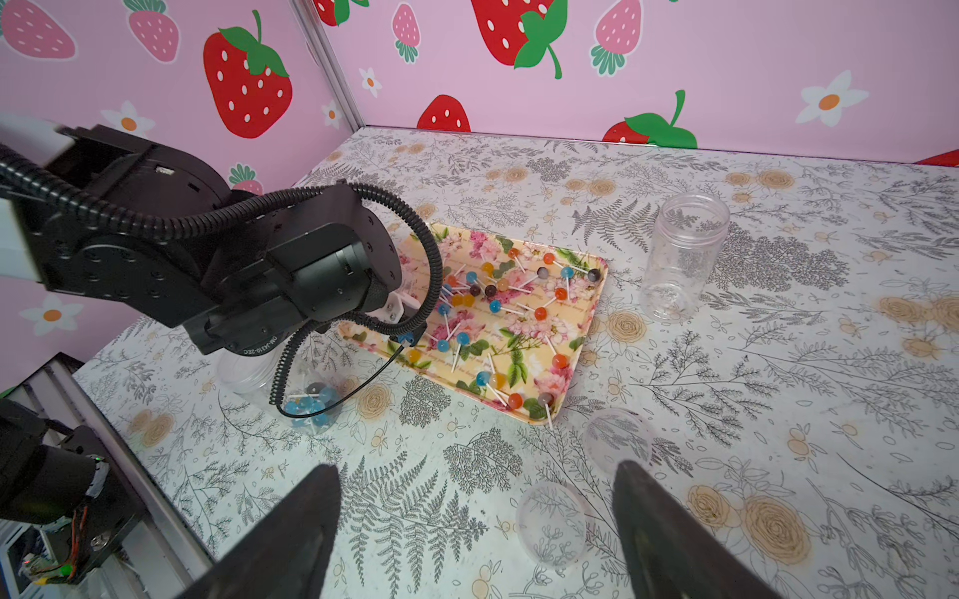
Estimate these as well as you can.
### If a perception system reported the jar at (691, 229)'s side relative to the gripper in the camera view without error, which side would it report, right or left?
right

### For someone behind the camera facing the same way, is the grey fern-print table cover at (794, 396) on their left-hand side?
no

